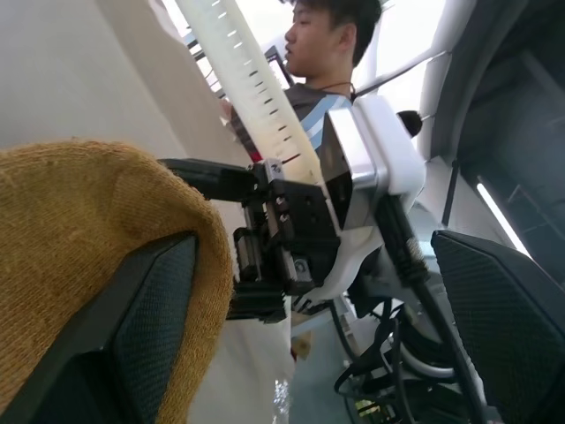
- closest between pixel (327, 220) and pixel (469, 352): pixel (469, 352)
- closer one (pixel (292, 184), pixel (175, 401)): pixel (175, 401)
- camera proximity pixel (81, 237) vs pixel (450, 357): pixel (81, 237)
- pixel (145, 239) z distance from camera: 3.8 inches
